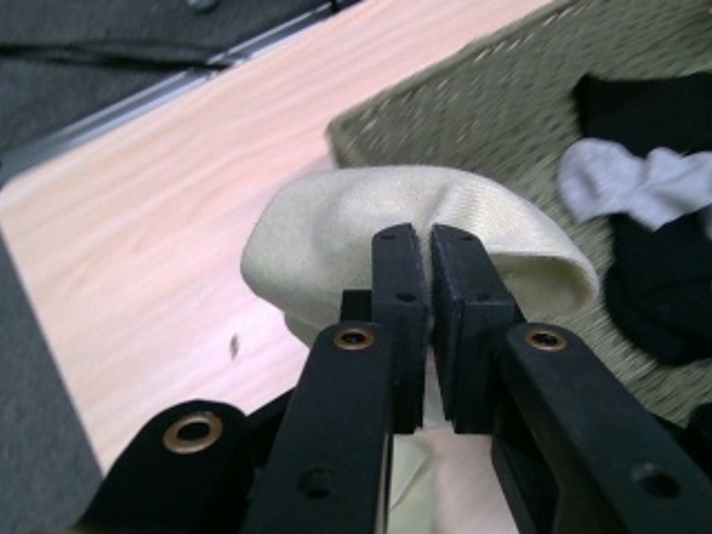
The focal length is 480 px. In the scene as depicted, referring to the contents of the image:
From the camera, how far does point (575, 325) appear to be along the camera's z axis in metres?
0.33

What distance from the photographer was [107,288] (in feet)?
1.22

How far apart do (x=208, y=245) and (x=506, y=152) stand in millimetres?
244

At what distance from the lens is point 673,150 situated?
1.186ft

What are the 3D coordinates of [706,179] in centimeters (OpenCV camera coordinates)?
(25.5, -6.4, 33.3)

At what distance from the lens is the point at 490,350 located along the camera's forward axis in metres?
0.08

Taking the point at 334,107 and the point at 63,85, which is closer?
the point at 334,107

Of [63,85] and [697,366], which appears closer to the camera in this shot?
[697,366]

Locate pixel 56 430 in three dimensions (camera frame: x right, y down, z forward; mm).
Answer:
(-580, 318, 976)

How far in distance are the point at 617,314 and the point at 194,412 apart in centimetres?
32.9

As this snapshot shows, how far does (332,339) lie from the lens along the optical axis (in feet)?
0.25

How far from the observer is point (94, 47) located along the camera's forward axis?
130.7 centimetres

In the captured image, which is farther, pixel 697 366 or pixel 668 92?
pixel 668 92

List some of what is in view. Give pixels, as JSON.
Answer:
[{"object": "cream sock", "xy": [341, 228]}]

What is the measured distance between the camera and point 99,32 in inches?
52.16

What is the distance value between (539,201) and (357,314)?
1.014 feet

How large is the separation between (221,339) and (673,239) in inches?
13.08

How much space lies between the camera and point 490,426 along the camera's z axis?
87 millimetres
